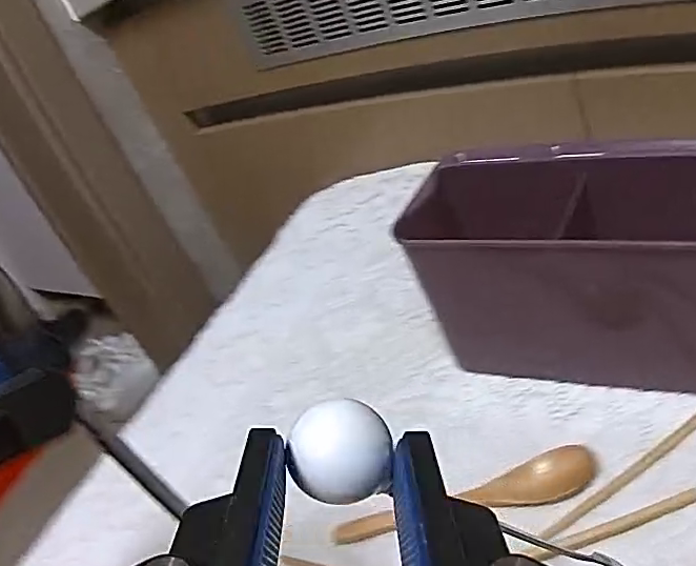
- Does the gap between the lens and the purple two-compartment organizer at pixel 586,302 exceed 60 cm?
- no
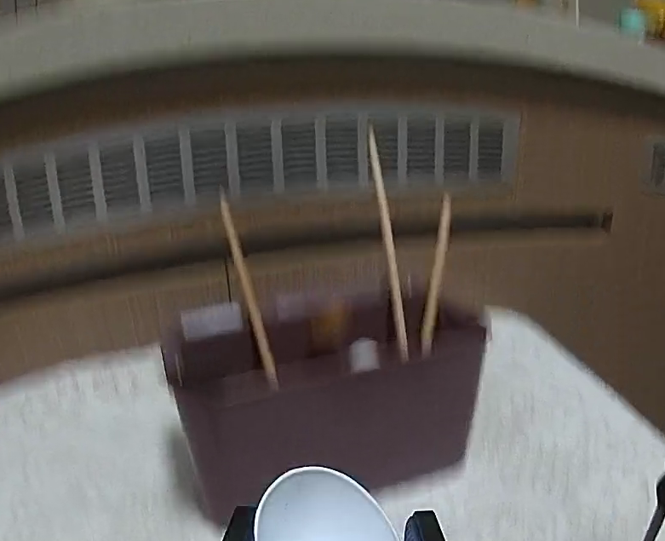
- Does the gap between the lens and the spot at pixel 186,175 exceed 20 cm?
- yes
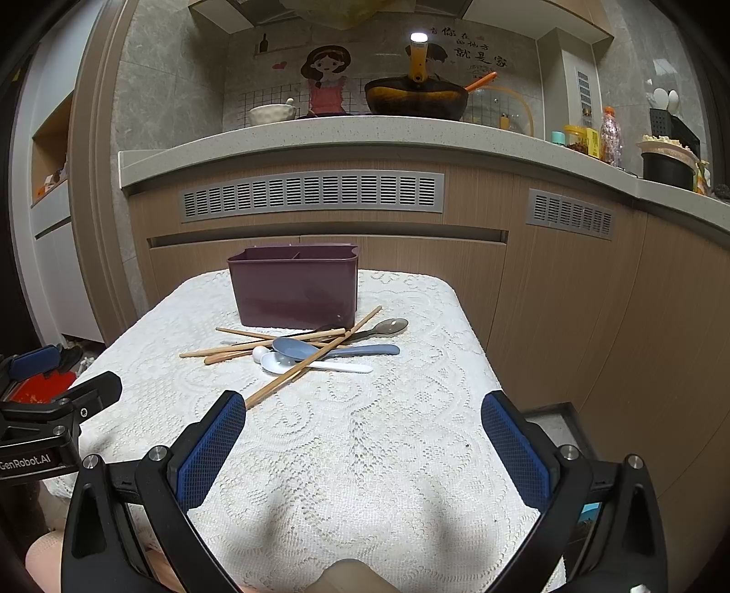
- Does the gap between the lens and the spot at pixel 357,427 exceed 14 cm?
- yes
